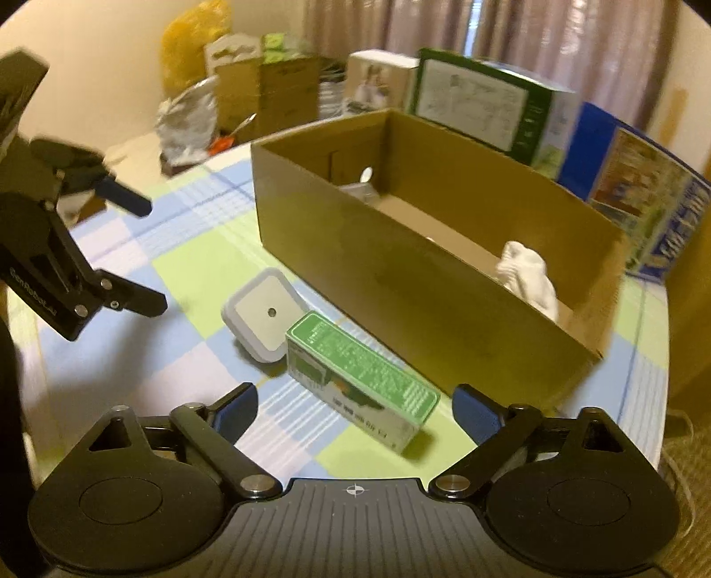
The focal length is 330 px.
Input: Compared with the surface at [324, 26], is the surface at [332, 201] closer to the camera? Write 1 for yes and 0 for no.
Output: 1
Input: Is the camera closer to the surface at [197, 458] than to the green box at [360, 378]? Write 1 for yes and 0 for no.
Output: 1
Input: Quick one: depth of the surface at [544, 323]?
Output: Somewhere near 17 centimetres.
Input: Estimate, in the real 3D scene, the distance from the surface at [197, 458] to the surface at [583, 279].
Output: About 40 centimetres, straight-line.
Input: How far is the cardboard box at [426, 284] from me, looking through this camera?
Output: Depth: 22 centimetres.
